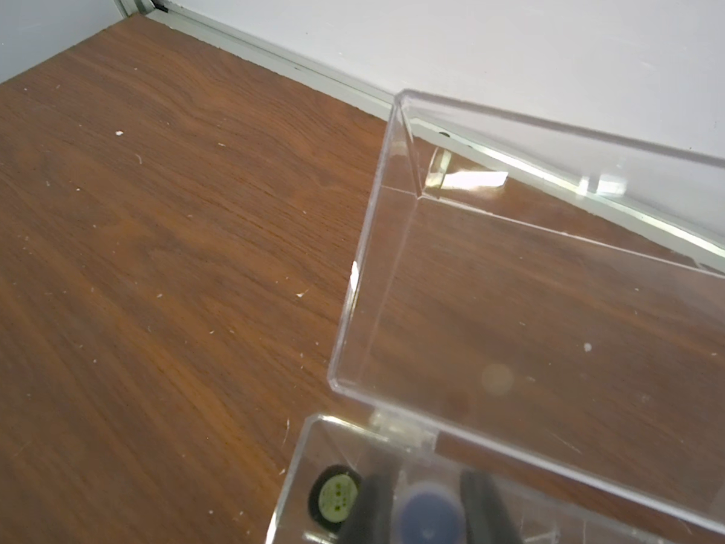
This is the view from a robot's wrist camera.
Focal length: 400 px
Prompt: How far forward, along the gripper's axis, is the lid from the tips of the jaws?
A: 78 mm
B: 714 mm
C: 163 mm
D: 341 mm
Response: C

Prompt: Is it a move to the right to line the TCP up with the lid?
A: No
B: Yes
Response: B

